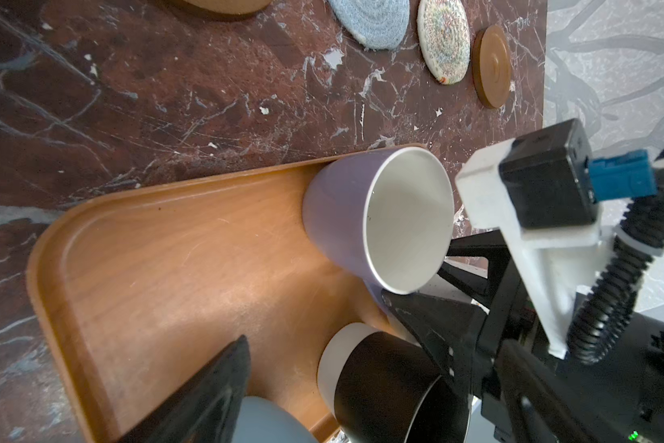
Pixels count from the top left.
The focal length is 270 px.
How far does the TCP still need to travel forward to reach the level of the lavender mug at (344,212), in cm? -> approximately 8 cm
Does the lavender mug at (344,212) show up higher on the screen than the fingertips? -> yes
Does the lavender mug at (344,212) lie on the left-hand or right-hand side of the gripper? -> left
